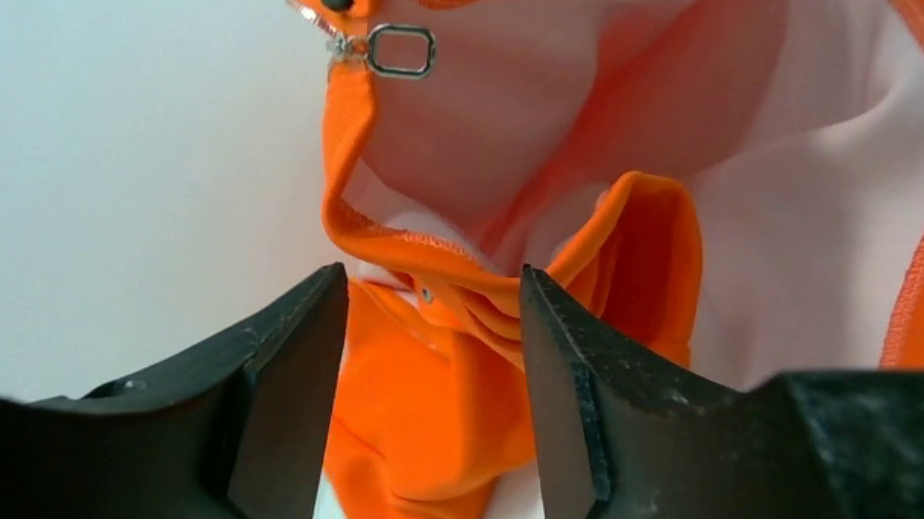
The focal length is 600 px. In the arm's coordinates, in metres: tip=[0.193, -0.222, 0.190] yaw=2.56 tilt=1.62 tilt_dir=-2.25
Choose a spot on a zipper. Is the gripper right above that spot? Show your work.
Zipper: at (348, 49)
Spot straight below the gripper: (881, 422)
Gap right in the picture ≈ -0.003 m
Gap up in the picture ≈ 0.092 m
Picture right, in the arm's axes = (cos(yaw), sin(yaw)) = (cos(2.56), sin(2.56)) = (-0.836, 0.549)
Picture up, in the arm's axes = (-sin(yaw), cos(yaw)) = (-0.549, -0.836)
Move = gap right × picture right + gap up × picture up = -0.003 × (-0.836, 0.549) + 0.092 × (-0.549, -0.836) = (-0.048, -0.079) m
New position = tip + move = (0.193, -0.222) + (-0.048, -0.079) = (0.145, -0.301) m
Distance to move = √((-0.048)² + (-0.079)²) = 0.092 m
Lined up (within 0.02 m)? 0.092 ≥ 0.02, so no
